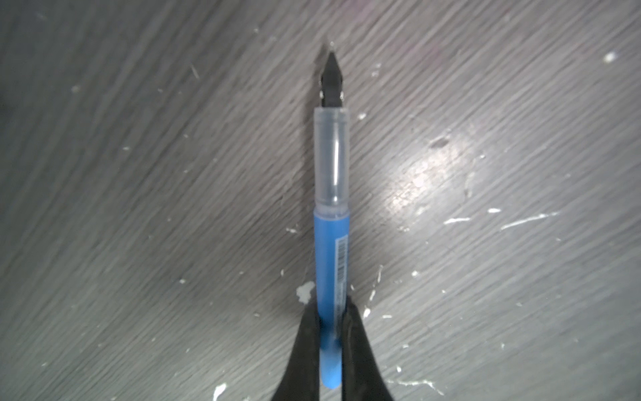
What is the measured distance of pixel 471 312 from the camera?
0.322 feet

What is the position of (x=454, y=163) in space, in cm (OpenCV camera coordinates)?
(4.3, -0.9, 7.6)

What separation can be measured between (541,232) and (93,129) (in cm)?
16.0

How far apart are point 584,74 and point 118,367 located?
0.21 metres

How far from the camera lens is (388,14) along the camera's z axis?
62 mm

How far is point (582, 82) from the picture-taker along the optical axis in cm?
6.8

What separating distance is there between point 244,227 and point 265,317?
0.137 ft

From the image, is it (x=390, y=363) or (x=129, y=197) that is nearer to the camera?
(x=129, y=197)

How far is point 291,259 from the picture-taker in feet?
0.29

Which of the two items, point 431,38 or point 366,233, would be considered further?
point 366,233

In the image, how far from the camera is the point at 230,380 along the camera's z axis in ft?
0.36

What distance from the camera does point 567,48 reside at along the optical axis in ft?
0.21

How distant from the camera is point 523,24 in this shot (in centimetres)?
6.3

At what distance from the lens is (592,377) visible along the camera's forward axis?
114 millimetres

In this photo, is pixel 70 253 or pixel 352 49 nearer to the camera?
pixel 352 49

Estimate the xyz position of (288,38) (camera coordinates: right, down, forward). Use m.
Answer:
(-0.011, -0.041, 0.063)

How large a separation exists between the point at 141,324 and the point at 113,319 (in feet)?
0.04

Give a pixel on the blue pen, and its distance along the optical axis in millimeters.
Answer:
(326, 256), 75 millimeters
